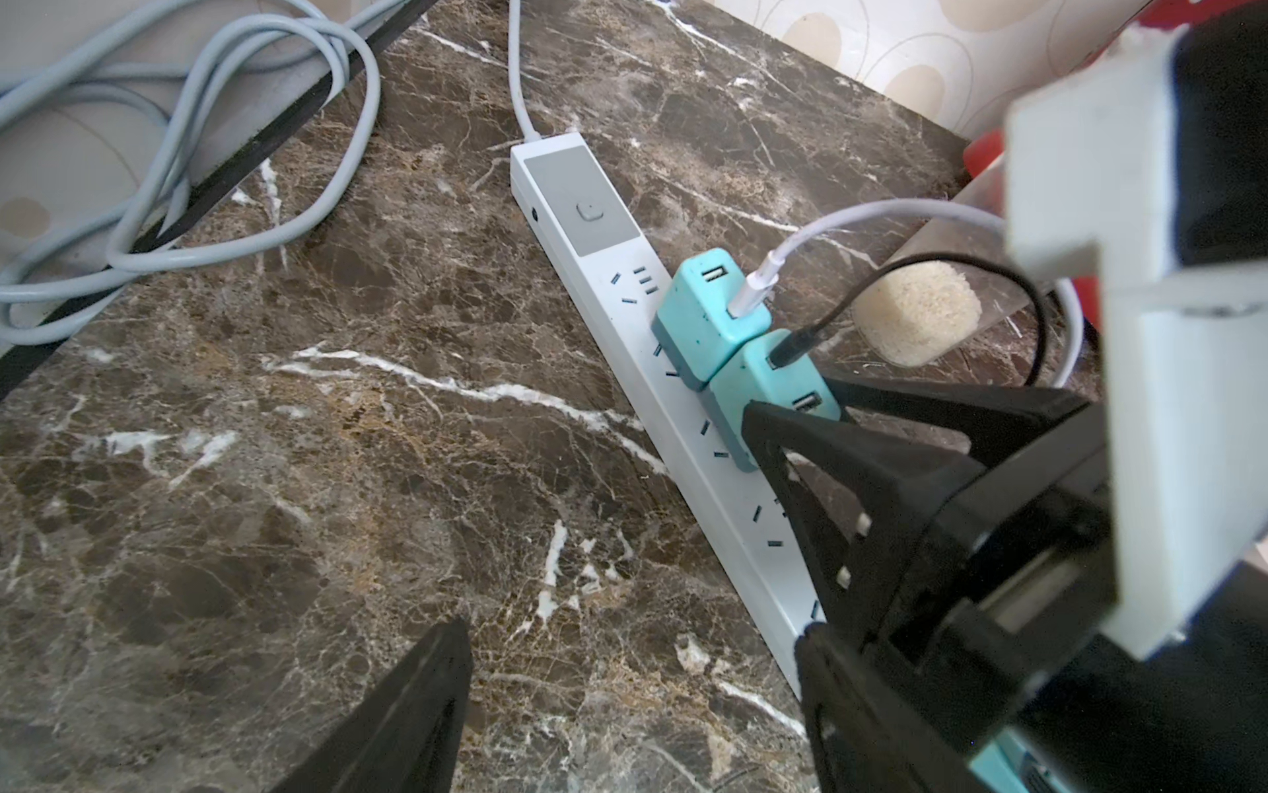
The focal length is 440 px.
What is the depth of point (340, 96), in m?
0.266
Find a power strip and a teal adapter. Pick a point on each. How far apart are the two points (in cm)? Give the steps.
Power strip: at (609, 268), depth ~ 22.7 cm
Teal adapter: at (697, 332), depth ~ 18.3 cm
Difference in the image plane ~ 5.3 cm
Depth difference = 22.7 - 18.3 = 4.4 cm
Straight-line distance = sqrt(difference in the image plane**2 + depth difference**2) = sqrt(5.3**2 + 4.4**2) = 6.9 cm
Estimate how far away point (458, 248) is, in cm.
24.7
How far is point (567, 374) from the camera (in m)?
0.233
